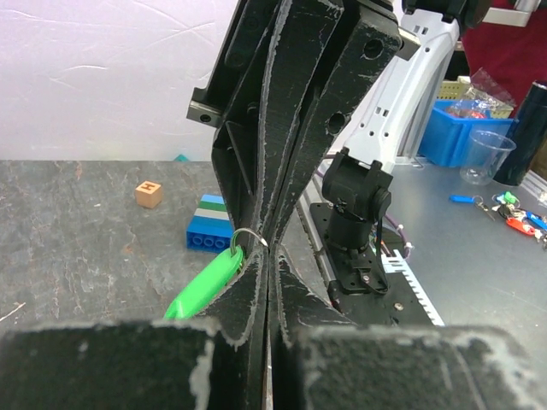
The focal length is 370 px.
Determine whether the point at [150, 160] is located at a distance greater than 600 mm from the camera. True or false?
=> True.
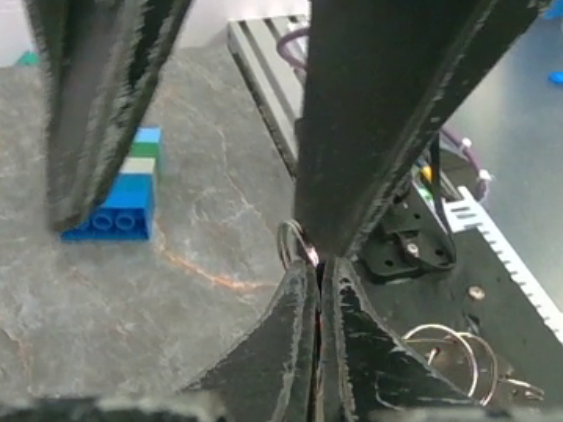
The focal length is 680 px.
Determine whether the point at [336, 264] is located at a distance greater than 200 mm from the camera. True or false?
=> False.
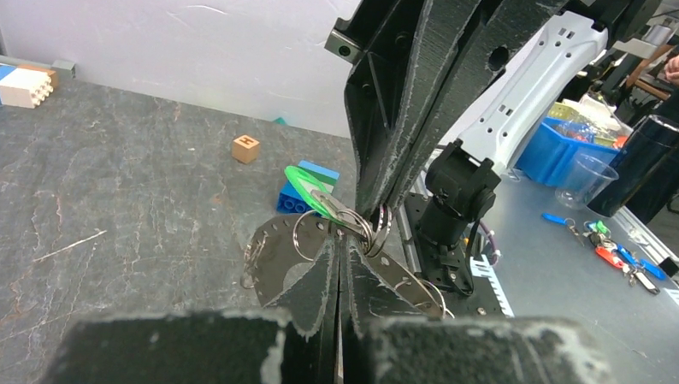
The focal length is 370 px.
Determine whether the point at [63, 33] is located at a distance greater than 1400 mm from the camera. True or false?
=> False.
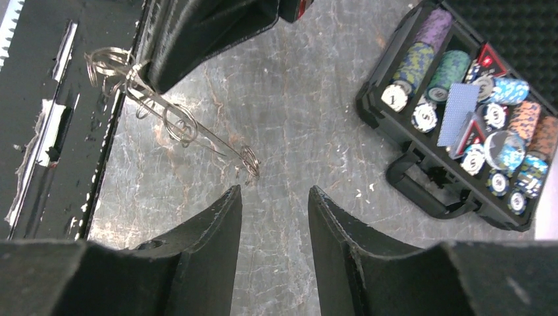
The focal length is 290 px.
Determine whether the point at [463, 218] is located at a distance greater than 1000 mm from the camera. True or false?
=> False.
